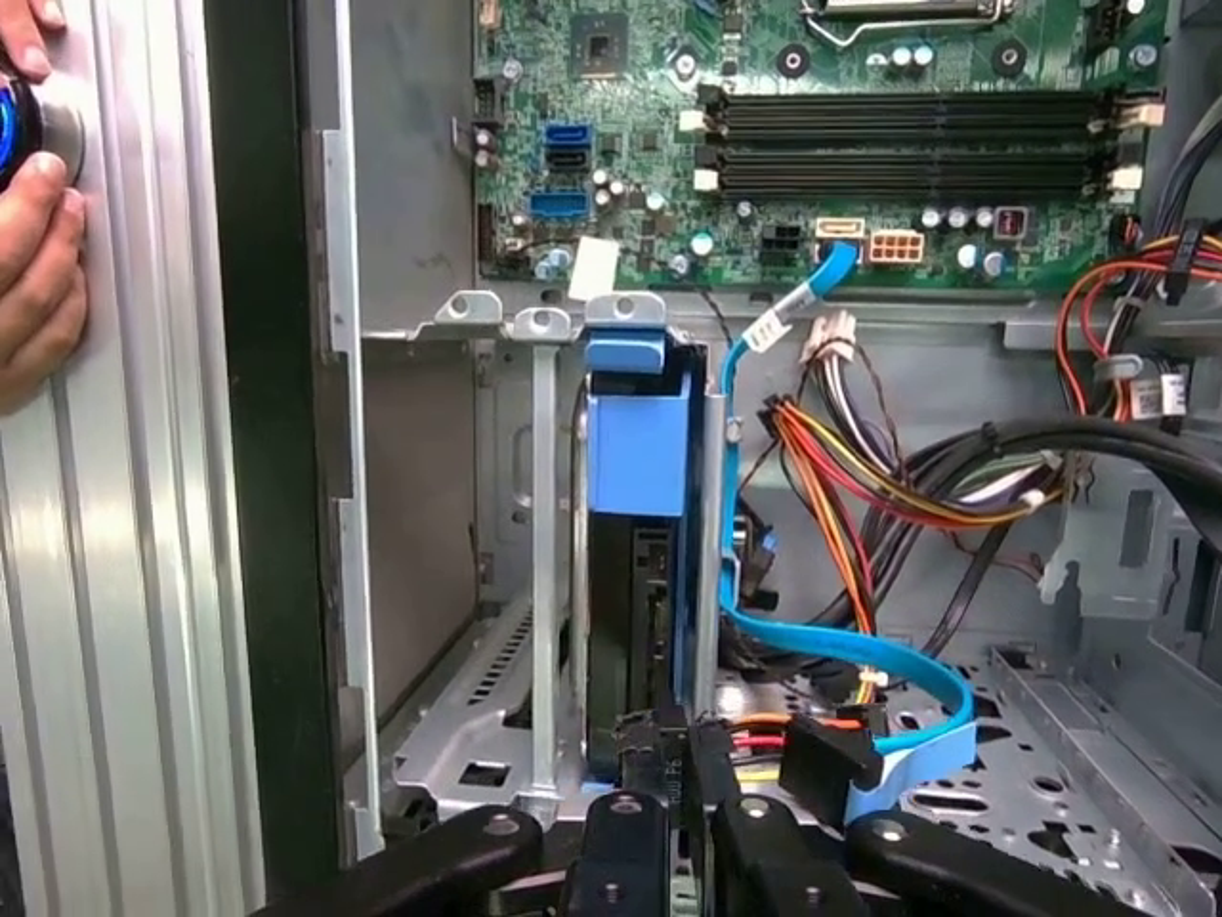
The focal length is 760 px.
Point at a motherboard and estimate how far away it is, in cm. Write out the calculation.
Location: (718, 138)
Edges: (470, 146), (1144, 146)
Size in pixels = 1144 - 470 = 674 px
True size ≈ 24.0 cm
Distance = focal length × true size / size in pixels = 760 × 24.0 / 674 = 27.1 cm
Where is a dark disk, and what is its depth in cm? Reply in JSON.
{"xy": [795, 58], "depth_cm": 27.8}
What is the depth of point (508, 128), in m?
0.29
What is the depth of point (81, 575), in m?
0.38
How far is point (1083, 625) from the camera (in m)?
0.30
